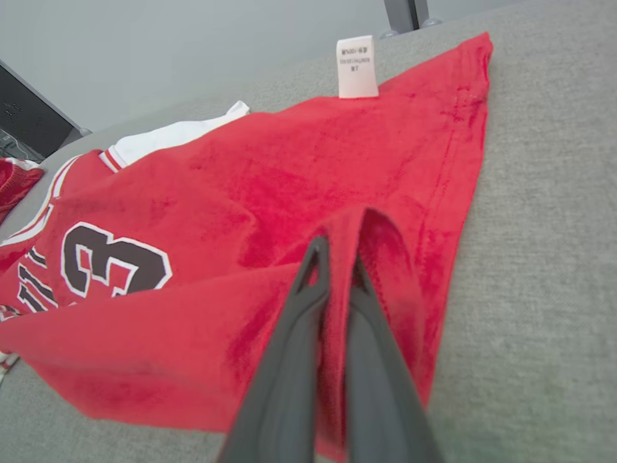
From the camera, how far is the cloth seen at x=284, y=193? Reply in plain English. The cloth seen at x=284, y=193 lies at roughly 16.8 cm from the camera.
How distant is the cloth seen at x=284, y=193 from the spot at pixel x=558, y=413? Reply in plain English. The 3D distance between the spot at pixel x=558, y=413 and the cloth seen at x=284, y=193 comes to 14.0 cm.
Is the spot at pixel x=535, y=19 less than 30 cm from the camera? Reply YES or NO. YES
